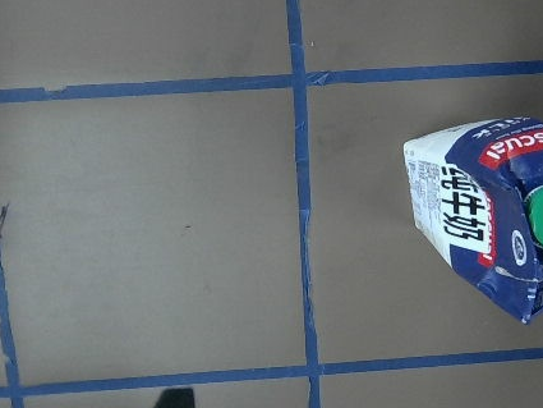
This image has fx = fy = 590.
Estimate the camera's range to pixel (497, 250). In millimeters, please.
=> 313 mm from the camera.
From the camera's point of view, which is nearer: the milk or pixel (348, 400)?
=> The milk, by the look of it.
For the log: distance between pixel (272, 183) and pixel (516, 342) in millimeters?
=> The distance is about 246 mm.
